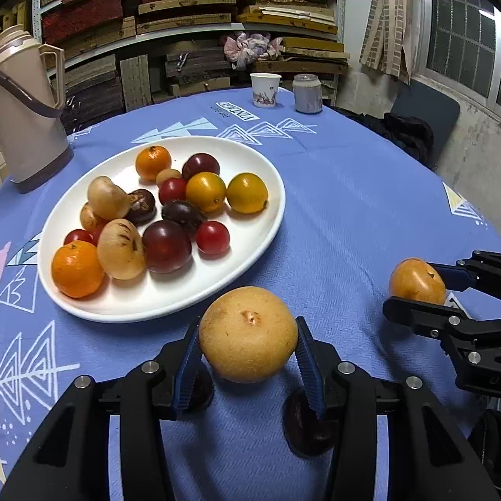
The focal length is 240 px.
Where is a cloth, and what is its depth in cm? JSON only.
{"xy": [360, 207], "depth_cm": 24.8}
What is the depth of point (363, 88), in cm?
120.4
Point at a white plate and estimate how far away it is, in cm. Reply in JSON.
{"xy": [155, 295], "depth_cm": 17.2}
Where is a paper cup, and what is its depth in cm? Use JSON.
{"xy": [264, 82], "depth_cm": 42.5}
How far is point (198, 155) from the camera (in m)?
0.225
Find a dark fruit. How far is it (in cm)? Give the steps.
Position in the image: (167, 246)
Endpoints: (163, 220), (172, 271)
Span in the image = sqrt((172 - 163)**2 + (271 - 220)**2) = 52 px
Physical span ~ 3.8 cm
Distance = focal length * physical span / span in the image = 240 * 3.8 / 52 = 17.5 cm
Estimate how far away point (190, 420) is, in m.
0.123
